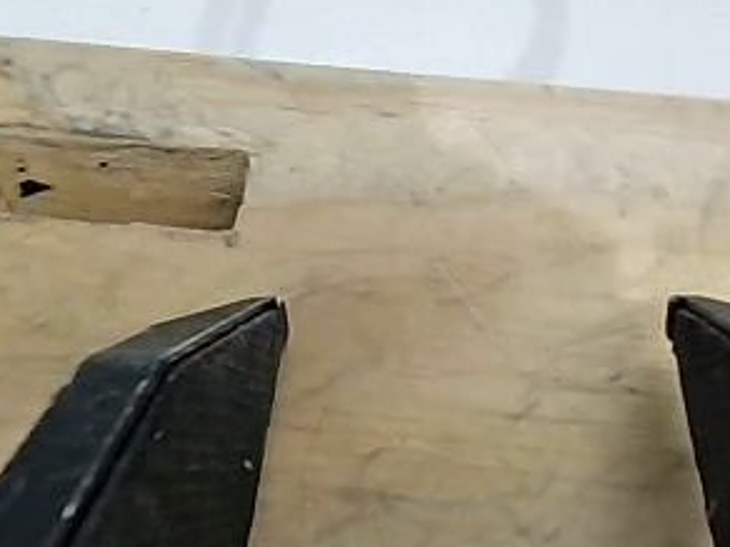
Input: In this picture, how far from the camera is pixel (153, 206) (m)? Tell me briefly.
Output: In camera coordinates, pixel (153, 206) has a depth of 0.119 meters.
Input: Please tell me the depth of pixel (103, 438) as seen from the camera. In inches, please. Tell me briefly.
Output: In this image, the depth of pixel (103, 438) is roughly 2.7 inches.
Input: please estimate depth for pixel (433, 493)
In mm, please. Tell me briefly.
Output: The z-distance from the camera to pixel (433, 493) is 96 millimeters.
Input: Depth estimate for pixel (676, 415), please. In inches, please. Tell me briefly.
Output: In this image, the depth of pixel (676, 415) is roughly 3.8 inches.
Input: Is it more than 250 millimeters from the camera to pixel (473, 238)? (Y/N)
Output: N
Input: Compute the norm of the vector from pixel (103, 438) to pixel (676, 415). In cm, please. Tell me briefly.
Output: The vector from pixel (103, 438) to pixel (676, 415) has a length of 7.0 centimeters.
